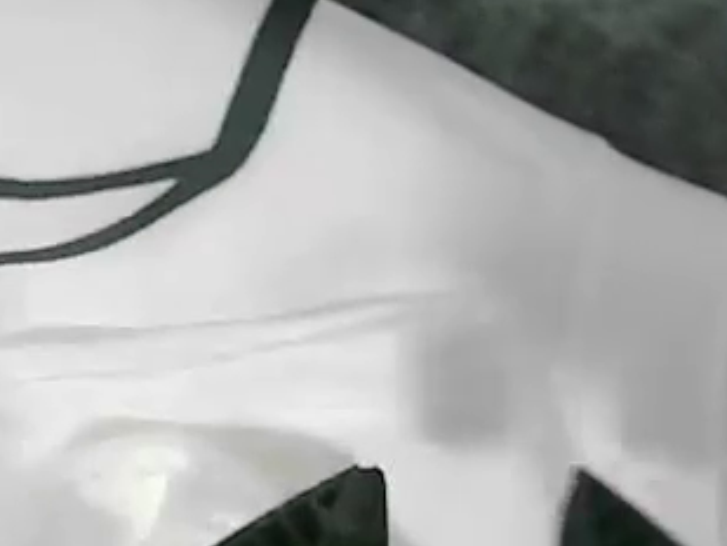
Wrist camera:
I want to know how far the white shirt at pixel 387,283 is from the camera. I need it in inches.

5.0 in

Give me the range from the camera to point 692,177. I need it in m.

0.141 m

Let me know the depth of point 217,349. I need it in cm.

13.2 cm

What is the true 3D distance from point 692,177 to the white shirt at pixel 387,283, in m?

0.046 m

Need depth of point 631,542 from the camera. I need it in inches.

4.4 in

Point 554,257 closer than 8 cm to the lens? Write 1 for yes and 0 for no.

0

